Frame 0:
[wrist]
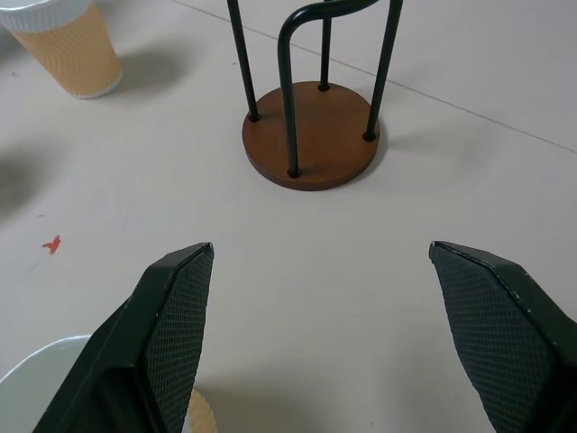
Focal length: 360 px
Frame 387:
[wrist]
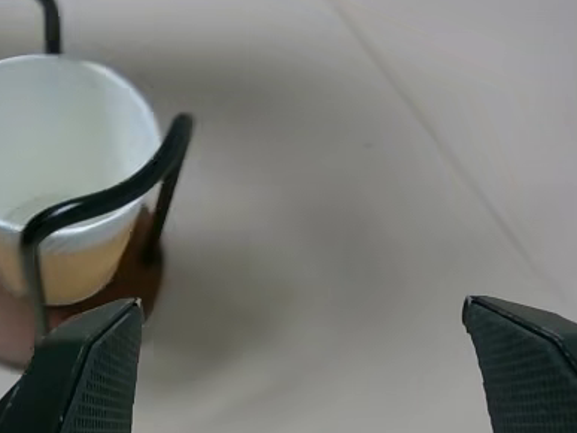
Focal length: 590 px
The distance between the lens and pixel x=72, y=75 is 0.21 m.
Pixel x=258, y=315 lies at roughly 0.29 m from the camera.
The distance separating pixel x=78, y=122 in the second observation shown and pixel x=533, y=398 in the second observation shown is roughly 0.20 m.
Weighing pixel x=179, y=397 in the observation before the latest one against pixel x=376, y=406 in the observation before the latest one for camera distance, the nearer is pixel x=179, y=397 in the observation before the latest one.
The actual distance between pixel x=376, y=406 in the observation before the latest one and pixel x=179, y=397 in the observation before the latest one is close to 0.13 m.
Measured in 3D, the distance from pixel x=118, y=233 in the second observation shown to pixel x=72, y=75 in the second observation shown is 0.06 m.
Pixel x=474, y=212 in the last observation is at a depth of 0.36 m.
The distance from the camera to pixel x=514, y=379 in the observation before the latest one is 0.07 m.
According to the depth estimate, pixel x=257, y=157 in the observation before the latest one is 0.26 m from the camera.
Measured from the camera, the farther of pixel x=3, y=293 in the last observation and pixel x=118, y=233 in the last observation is pixel x=3, y=293 in the last observation.
